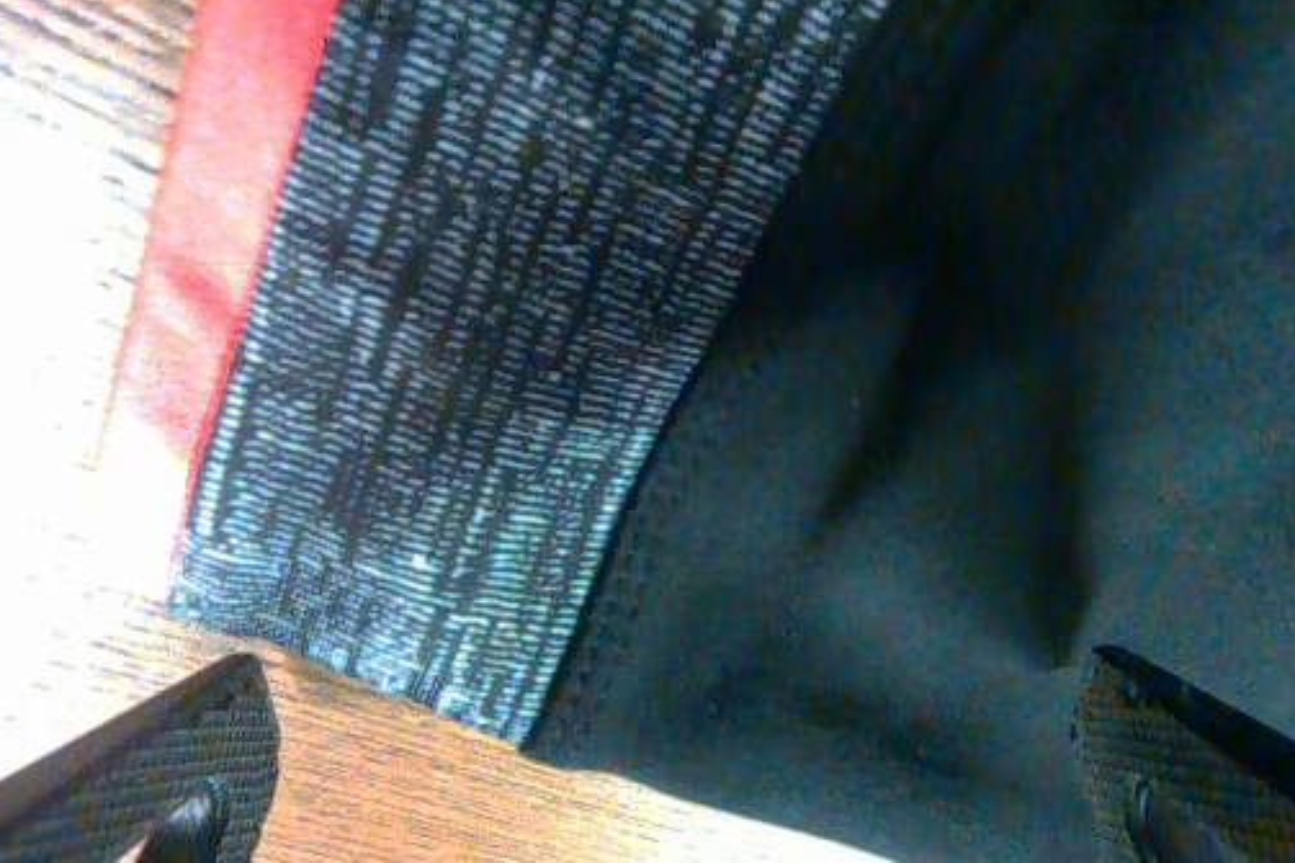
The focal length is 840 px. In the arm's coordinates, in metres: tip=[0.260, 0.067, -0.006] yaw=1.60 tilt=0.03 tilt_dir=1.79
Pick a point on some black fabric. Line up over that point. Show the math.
Black fabric: at (1087, 413)
Spot straight below the gripper: (676, 694)
Offset right in the picture: about 0.043 m
Offset up in the picture: about 0.034 m
Picture right, in the arm's axes = (cos(yaw), sin(yaw)) = (cos(1.60), sin(1.60)) = (-0.029, 1.000)
Picture up, in the arm's axes = (-sin(yaw), cos(yaw)) = (-1.000, -0.029)
Move = offset right * picture right + offset up * picture up = 0.043 * (-0.029, 1.000) + 0.034 * (-1.000, -0.029) = (-0.035, 0.042) m
New position = tip + move = (0.260, 0.067) + (-0.035, 0.042) = (0.225, 0.109) m
Length of the move = sqrt((-0.035)^2 + 0.042^2) = 0.055 m
Lined up before the move (within 0.02 m)? 0.055 >= 0.02, so no
